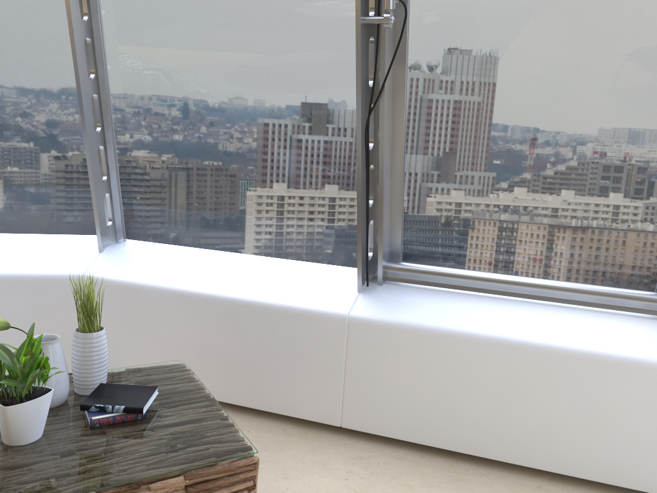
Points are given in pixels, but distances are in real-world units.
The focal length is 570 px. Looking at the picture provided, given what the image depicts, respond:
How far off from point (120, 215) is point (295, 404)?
167cm

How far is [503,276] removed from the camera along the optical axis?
2803mm

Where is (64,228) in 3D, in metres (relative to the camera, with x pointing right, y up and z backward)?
(-1.67, 0.12, -3.59)

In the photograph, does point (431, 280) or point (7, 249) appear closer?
point (431, 280)

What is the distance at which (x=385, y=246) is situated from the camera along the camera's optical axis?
2.93m

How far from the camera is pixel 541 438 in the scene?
2525 millimetres

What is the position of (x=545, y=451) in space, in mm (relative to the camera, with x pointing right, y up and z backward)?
(965, -910, -2527)

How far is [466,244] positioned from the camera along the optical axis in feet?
9.69

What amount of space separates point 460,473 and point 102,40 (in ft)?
9.46

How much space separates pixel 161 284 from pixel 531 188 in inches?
77.1

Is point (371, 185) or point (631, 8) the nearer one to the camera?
point (631, 8)

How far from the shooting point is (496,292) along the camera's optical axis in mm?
2823

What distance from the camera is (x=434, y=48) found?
102 inches

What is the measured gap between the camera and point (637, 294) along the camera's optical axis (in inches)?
103

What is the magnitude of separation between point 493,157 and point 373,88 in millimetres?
683

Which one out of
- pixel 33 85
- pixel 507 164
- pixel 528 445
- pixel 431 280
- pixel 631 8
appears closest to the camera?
pixel 631 8

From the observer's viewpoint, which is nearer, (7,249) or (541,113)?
(541,113)

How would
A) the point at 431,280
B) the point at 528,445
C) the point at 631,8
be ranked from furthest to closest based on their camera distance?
1. the point at 431,280
2. the point at 528,445
3. the point at 631,8

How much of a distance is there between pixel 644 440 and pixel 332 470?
1.33 m

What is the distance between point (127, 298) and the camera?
3107mm

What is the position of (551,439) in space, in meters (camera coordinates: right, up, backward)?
(0.98, -0.85, -2.51)

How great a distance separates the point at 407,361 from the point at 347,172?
1019 mm

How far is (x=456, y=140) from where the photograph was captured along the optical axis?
2745 millimetres
